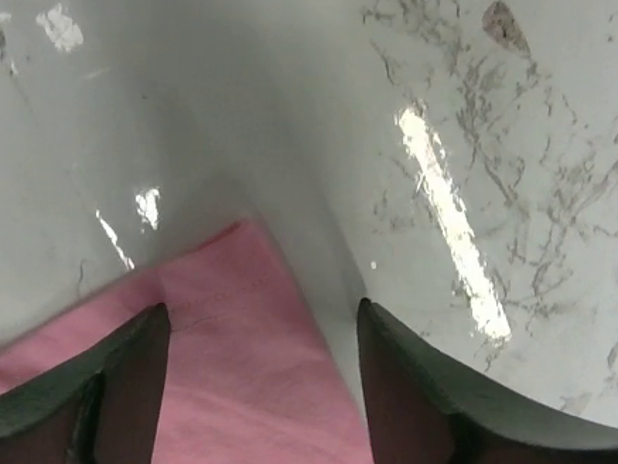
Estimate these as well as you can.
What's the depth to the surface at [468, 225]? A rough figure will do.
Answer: 15 cm
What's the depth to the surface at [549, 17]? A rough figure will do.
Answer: 13 cm
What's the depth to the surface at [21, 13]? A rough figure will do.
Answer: 13 cm
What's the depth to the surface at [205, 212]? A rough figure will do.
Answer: 14 cm
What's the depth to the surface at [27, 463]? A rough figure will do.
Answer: 6 cm
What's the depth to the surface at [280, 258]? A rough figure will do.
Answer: 15 cm
